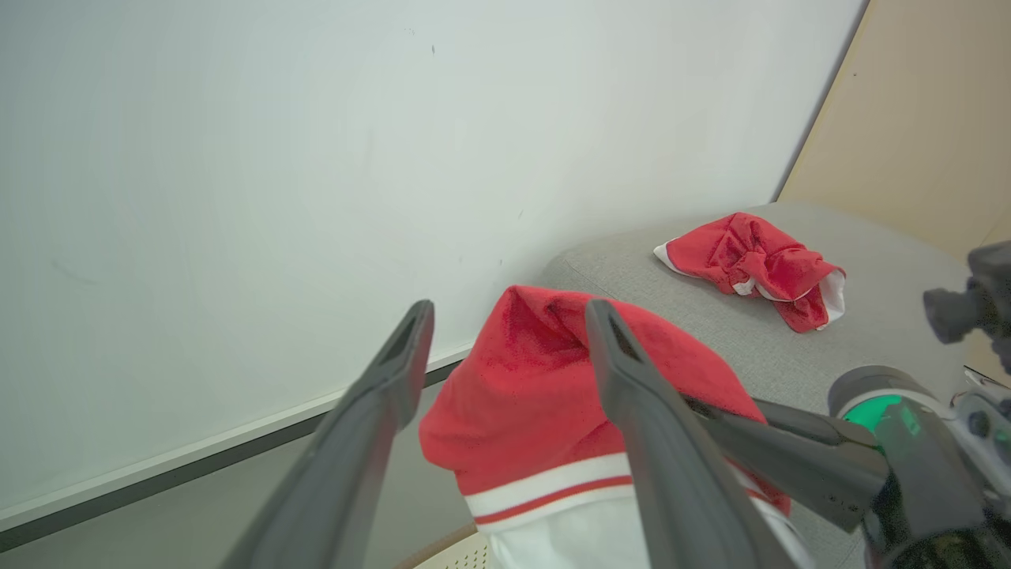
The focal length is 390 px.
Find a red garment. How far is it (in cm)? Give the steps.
Location: (738, 254)
Endpoints: (742, 294), (775, 227)
Span in pixels = sqrt((775 - 742)^2 + (294 - 227)^2) = 75 px
Real span ≈ 10.6 cm
Depth = focal length * real span / span in pixels = 390 * 10.6 / 75 = 55.1 cm
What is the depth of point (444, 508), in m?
0.59
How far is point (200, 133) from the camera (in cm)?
38.5
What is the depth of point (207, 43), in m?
0.35
